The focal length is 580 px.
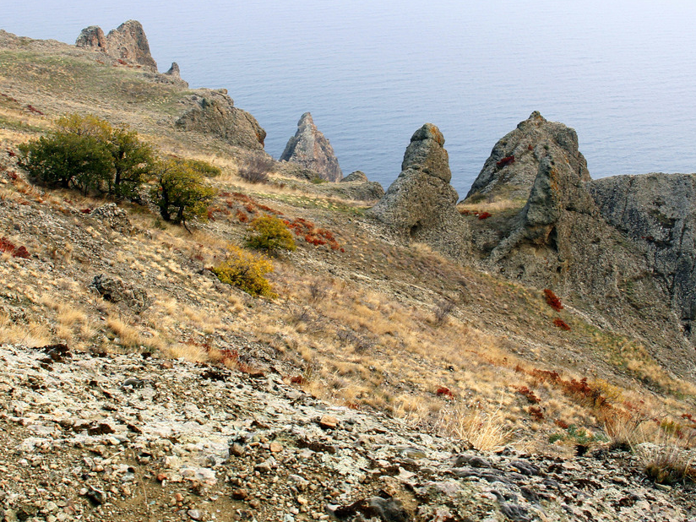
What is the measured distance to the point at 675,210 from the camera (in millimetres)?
34466

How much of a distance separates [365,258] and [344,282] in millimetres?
3919

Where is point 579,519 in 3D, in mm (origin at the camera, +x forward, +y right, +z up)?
(6560, 2516, -2800)

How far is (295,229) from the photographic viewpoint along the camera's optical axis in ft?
89.2

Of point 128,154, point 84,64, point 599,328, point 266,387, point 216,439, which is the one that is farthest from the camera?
point 84,64

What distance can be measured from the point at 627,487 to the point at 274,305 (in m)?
11.5

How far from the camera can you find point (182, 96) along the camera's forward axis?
5076 centimetres

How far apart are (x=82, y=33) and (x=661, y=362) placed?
220 ft

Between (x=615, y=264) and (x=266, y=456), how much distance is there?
32120mm

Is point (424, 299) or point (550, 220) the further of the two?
point (550, 220)

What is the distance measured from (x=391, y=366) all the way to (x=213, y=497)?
10563 mm

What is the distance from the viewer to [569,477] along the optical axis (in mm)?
7737

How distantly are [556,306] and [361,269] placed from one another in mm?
11074

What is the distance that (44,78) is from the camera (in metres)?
47.9

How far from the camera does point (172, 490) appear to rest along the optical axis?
5.81 m

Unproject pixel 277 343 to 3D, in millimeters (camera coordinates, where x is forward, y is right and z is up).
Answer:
(14292, -1720, -1976)

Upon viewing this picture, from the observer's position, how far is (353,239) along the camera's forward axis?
2871 centimetres

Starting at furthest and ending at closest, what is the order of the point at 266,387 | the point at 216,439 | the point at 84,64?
the point at 84,64, the point at 266,387, the point at 216,439

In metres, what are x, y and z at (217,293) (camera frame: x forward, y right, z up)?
(16.41, -3.67, -0.89)

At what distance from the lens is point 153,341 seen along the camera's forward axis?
36.1 feet

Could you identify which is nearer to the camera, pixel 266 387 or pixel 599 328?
pixel 266 387

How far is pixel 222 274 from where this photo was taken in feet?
58.3

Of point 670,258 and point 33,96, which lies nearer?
point 670,258
